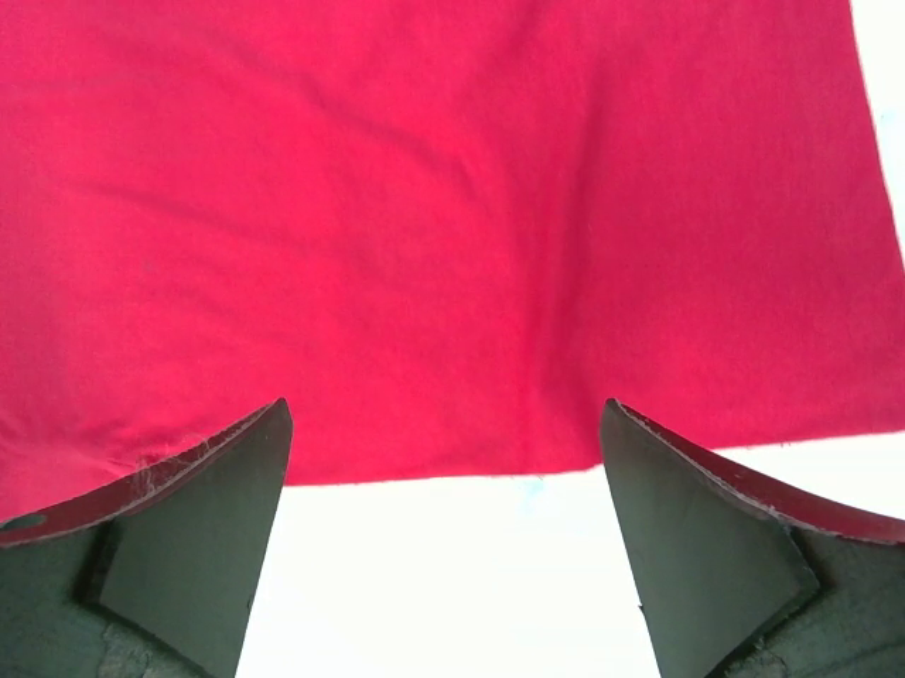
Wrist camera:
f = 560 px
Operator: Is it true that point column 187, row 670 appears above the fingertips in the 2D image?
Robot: No.
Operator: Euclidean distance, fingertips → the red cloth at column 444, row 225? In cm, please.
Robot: Distance is 13.3 centimeters.
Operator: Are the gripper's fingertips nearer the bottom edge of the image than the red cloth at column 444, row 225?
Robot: Yes.
